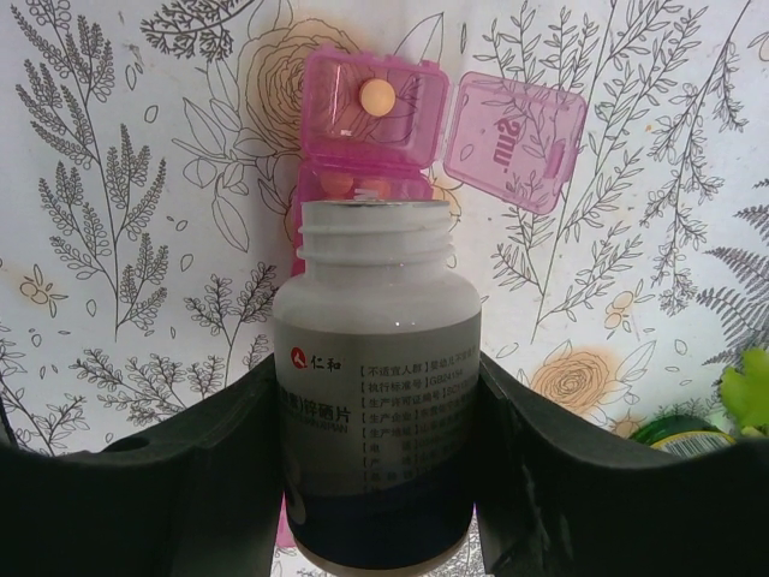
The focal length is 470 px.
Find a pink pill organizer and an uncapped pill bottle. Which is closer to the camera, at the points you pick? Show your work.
Pink pill organizer: pixel (327, 90), depth ~ 13.2 cm
Uncapped pill bottle: pixel (375, 349), depth ~ 9.3 cm
Comparison: 9.3 < 13.2
Closer to the camera: uncapped pill bottle
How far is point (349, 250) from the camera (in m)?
0.095
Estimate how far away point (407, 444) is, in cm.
9.8
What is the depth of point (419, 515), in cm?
10.3
